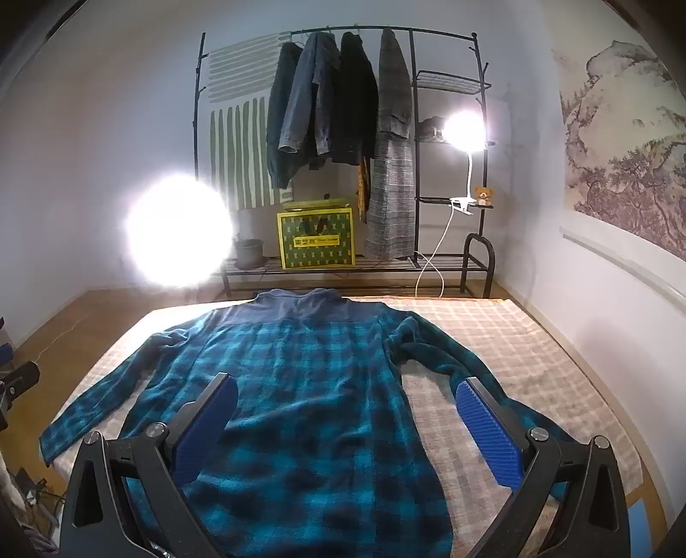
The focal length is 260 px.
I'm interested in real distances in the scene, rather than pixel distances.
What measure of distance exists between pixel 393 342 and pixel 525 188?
130.6cm

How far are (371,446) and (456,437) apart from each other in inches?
4.81

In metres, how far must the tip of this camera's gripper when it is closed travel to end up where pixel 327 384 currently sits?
0.31

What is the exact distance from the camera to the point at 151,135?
1308mm

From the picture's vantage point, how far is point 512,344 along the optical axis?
510mm

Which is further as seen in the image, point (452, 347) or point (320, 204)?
point (320, 204)

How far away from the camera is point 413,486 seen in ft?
0.79

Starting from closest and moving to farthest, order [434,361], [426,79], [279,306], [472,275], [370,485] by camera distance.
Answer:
[370,485] < [434,361] < [279,306] < [426,79] < [472,275]

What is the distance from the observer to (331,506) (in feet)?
0.73

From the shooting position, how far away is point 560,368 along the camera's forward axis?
0.41 meters

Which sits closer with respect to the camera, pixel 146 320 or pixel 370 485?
pixel 370 485

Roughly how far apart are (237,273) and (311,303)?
0.79m

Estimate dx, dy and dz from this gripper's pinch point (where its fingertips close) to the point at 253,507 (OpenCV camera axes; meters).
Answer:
(-0.106, 0.201, 0.087)

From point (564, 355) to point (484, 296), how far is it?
2.469 ft

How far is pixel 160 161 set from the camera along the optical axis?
140.4 centimetres

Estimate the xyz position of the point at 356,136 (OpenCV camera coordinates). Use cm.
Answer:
(4.2, -62.9, 89.2)

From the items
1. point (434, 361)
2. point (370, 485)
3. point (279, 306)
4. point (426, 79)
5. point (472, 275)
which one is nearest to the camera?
point (370, 485)

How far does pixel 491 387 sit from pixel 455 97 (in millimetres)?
1564

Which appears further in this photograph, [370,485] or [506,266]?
[506,266]

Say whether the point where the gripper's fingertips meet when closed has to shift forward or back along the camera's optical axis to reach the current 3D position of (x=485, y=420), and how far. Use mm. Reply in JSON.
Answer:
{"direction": "back", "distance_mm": 47}

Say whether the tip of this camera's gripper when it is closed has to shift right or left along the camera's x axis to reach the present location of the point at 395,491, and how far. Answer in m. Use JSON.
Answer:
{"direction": "right", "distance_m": 0.055}

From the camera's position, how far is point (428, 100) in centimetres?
115.6

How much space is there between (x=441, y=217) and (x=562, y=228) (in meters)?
0.80

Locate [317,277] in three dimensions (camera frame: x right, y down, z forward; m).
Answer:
(-0.157, -0.113, 1.481)

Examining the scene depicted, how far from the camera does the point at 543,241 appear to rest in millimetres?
1063

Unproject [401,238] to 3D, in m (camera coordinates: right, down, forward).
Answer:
(0.228, -0.248, 1.057)

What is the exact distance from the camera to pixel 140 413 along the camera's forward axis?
0.32m
